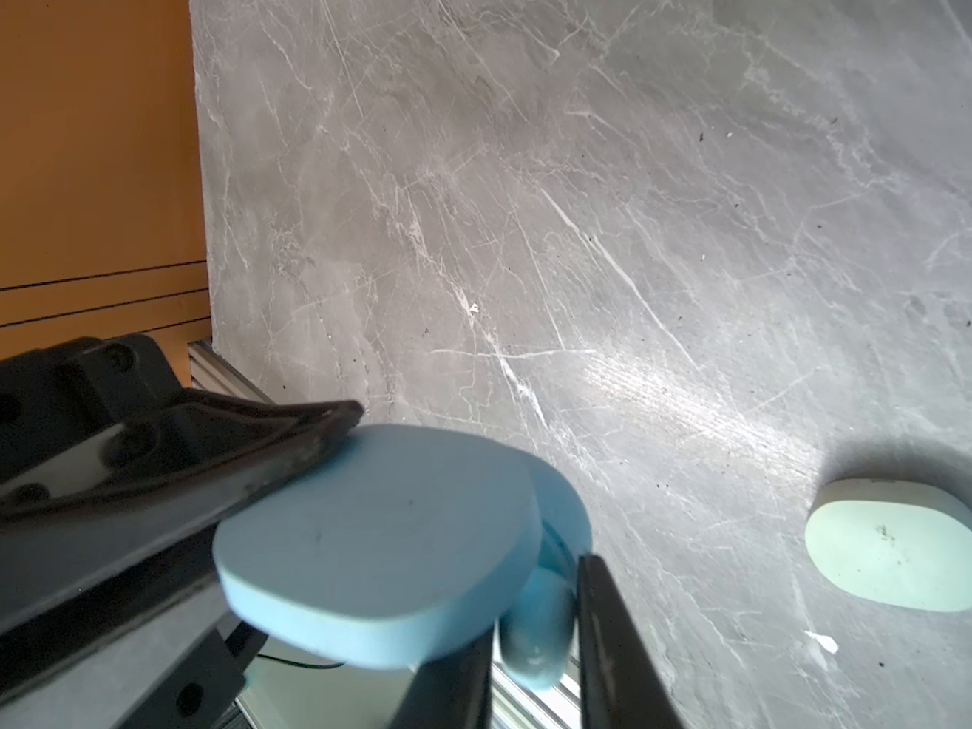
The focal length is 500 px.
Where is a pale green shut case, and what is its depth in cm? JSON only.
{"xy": [900, 548], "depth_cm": 18.6}
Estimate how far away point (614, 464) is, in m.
0.288
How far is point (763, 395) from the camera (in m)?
0.231
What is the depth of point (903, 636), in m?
0.216
